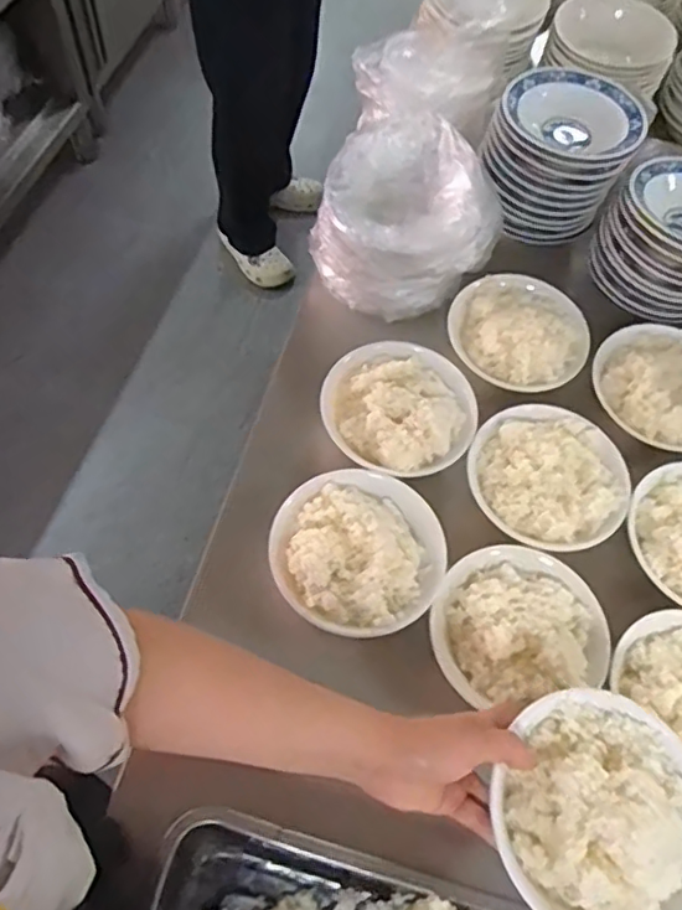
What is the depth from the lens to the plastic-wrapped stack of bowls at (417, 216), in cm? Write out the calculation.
Opposite edges: (405, 114), (405, 320)
Physical span across the line of sight: about 26.2 cm
Span in pixels = 320 - 114 = 206 px
Focal length: about 700 px
Distance = focal length * physical span / span in pixels = 700 * 26.2 / 206 = 89.0 cm
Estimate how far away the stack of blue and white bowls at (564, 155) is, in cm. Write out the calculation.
Opposite edges: (559, 67), (559, 244)
Physical span across the line of sight: about 23.3 cm
Span in pixels = 244 - 67 = 177 px
Distance = focal length * physical span / span in pixels = 700 * 23.3 / 177 = 92.1 cm
